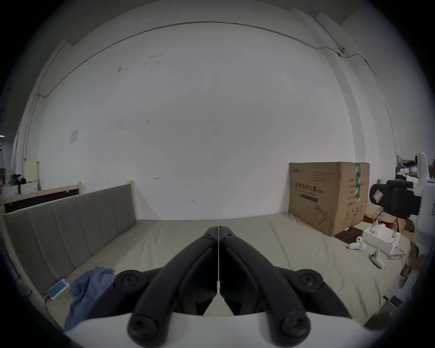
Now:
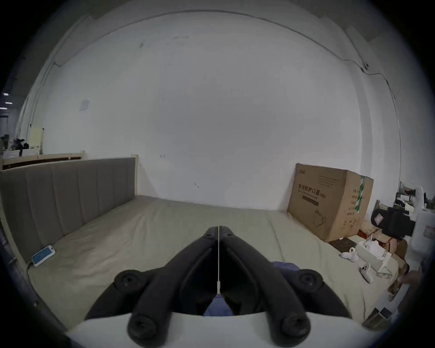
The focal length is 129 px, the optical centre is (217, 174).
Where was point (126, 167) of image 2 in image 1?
[123, 194]
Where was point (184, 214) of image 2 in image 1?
[186, 233]
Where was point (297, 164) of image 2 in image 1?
[290, 164]
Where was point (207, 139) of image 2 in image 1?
[197, 156]
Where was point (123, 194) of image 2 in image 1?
[125, 222]
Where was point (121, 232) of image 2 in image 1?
[128, 259]
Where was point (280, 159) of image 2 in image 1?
[273, 162]
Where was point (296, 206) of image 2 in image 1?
[296, 205]
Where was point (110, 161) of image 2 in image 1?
[107, 192]
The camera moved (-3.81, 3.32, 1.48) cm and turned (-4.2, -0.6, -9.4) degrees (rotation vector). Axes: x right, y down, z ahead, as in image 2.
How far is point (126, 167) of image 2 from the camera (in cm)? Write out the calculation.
Match in image 1: (123, 194)
Lens distortion: too large to triangulate
Depth ≈ 87.1 cm
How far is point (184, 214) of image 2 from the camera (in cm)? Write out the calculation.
Match in image 1: (186, 233)
Lens distortion: too large to triangulate
Depth ≈ 86.4 cm
